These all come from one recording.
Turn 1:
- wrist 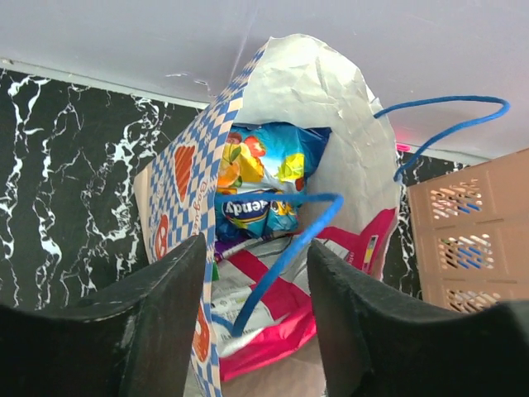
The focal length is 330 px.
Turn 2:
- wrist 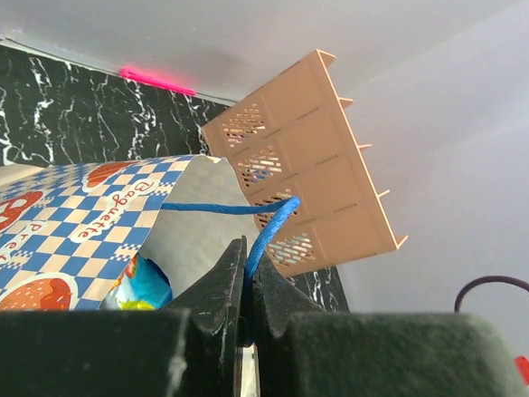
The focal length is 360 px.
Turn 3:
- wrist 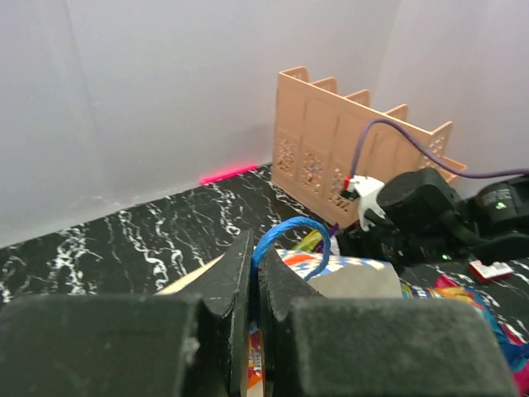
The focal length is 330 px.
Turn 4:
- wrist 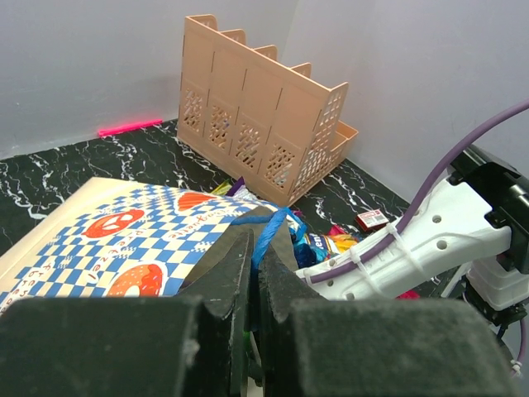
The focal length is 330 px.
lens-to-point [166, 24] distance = 0.700 m
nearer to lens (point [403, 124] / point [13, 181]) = Point [13, 181]
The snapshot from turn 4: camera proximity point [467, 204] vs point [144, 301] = Point [144, 301]
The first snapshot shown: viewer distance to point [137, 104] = 0.479 m
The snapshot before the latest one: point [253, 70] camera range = 0.739 m
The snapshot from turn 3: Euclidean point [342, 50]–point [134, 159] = 0.593 m
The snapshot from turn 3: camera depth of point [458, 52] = 0.741 m
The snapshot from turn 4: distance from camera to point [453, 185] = 0.276 m
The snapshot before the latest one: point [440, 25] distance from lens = 0.762 m
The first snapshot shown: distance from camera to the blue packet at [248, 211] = 0.382 m
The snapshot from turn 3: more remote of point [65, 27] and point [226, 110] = Point [226, 110]
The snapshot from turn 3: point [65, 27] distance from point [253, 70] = 0.374 m
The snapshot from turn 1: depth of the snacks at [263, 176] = 0.372 m
